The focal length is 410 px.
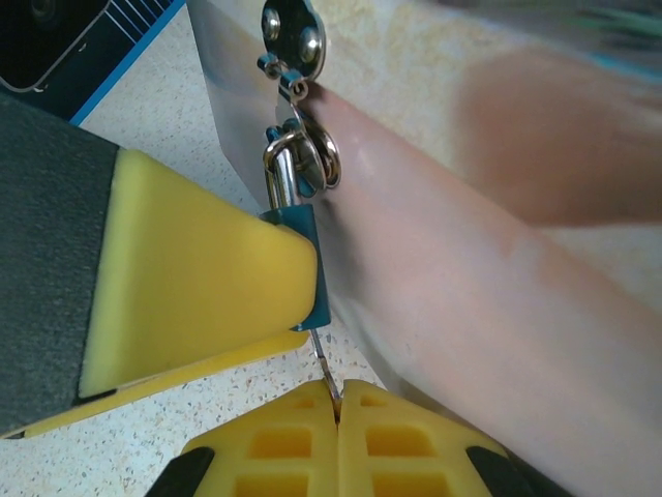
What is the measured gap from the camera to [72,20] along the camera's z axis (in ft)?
0.356

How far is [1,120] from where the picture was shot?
0.055 meters

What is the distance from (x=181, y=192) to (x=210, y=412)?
195 mm

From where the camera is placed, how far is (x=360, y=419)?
0.237 feet

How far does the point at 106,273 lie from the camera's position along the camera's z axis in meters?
0.054

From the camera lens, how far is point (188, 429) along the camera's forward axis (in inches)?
8.82

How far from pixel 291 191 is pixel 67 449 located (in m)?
0.277

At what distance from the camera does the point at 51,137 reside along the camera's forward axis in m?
0.056

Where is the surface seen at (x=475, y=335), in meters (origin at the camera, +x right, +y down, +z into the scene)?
(0.021, 0.012, 0.060)

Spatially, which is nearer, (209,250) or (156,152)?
(209,250)

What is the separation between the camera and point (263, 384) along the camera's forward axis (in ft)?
0.710

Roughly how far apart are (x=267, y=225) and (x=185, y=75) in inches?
18.67

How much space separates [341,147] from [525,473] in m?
0.062

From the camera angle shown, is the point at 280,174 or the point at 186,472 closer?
the point at 186,472

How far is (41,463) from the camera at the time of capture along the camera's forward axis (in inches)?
10.34

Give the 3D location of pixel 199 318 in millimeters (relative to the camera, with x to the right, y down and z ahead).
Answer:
(-20, 10, 60)

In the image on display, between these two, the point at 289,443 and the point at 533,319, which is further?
the point at 289,443

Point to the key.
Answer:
(323, 364)
